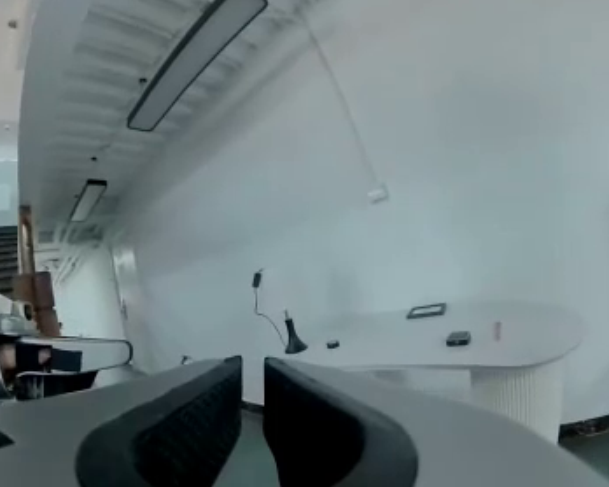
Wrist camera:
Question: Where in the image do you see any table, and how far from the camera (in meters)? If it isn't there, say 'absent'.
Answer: [466, 330], 0.8m

